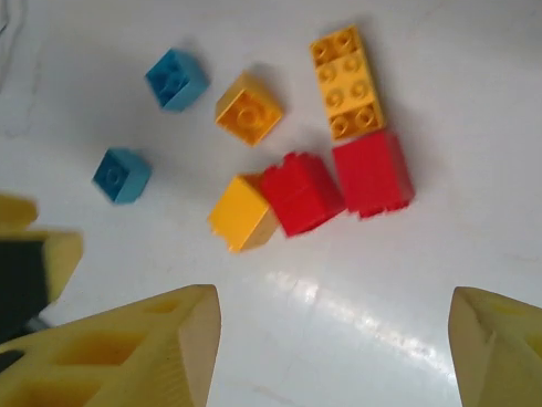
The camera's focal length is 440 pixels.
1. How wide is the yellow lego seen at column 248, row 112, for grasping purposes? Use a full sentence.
For the yellow lego seen at column 248, row 112, the width is 3.9 centimeters.
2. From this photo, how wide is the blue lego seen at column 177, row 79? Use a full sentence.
A grasp on the blue lego seen at column 177, row 79 requires a jaw opening of about 4.0 centimeters.
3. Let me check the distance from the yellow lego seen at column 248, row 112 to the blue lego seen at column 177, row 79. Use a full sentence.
The direct distance between the yellow lego seen at column 248, row 112 and the blue lego seen at column 177, row 79 works out to 6.9 centimeters.
